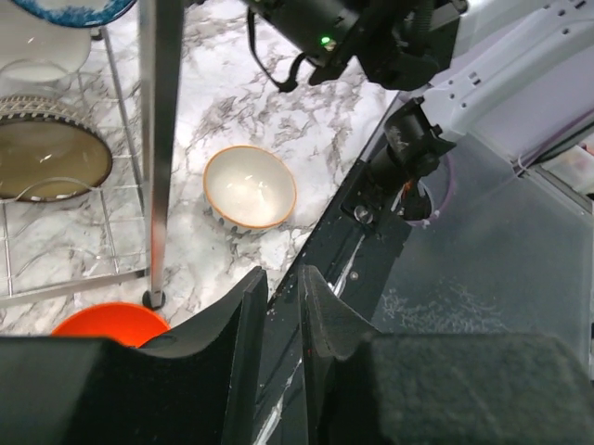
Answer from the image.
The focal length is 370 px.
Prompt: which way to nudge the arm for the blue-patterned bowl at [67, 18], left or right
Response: left

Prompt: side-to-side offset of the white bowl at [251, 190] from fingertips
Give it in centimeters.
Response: left by 5.5

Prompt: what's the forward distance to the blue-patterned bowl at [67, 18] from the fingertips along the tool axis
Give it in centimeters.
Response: 22.0

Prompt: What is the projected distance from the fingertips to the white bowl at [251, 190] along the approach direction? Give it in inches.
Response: 10.2

